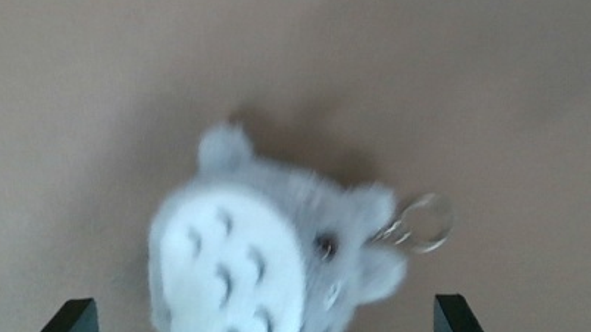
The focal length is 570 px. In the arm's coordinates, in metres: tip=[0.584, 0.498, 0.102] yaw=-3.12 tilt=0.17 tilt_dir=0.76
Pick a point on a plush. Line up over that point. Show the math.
Plush: pixel (266, 254)
Spot straight below the gripper: (282, 256)
Gap right in the image ≈ -0.006 m
Gap up in the image ≈ 0.000 m
Image right, in the arm's axes = (cos(yaw), sin(yaw)) = (cos(-3.12), sin(-3.12)) = (-1.000, -0.022)
Image up, in the arm's axes = (-sin(yaw), cos(yaw)) = (0.022, -1.000)
Move = gap right * image right + gap up * image up = -0.006 * (-1.000, -0.022) + 0.000 * (0.022, -1.000) = (0.006, 0.000) m
New position = tip + move = (0.584, 0.498) + (0.006, 0.000) = (0.590, 0.498) m
Length of the move = sqrt(0.006^2 + 0.000^2) = 0.006 m
Lined up before moving (within 0.02 m)? 0.006 < 0.02, so yes
